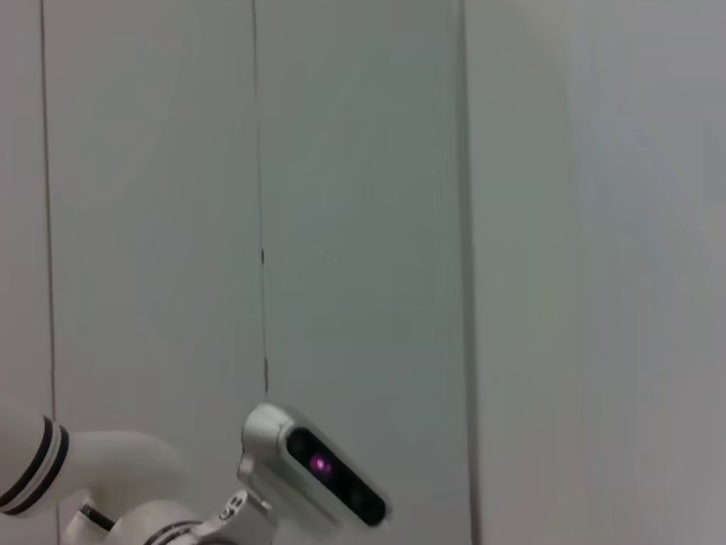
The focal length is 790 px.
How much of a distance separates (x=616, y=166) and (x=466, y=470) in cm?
74.5

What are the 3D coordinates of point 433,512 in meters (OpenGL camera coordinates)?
(0.127, -0.431, -1.431)

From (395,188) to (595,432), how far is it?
0.645m

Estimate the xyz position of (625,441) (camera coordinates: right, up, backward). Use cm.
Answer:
(28.3, -18.3, -85.4)

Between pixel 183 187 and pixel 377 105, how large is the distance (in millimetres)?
378

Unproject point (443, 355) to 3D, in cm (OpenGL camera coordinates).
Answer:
(14.4, -14.9, -142.7)

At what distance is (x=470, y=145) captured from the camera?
1.355 m

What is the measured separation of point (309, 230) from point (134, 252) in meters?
0.313

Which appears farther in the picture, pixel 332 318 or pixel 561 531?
pixel 332 318

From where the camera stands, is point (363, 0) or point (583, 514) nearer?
point (583, 514)

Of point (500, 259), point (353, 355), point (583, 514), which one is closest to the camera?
point (583, 514)

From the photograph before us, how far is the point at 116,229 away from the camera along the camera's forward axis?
1.442 metres

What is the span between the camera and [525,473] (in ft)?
3.802

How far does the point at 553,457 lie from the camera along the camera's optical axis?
41.53 inches

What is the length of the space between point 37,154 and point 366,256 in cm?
61.1

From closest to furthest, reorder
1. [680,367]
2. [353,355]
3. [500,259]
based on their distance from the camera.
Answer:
[680,367], [500,259], [353,355]

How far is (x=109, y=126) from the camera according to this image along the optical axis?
144.4 centimetres

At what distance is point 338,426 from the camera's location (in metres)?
1.436

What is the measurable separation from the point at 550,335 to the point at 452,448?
0.457 m

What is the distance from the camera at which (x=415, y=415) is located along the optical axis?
1.430 meters

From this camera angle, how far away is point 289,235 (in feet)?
4.712

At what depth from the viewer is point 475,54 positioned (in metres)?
1.308
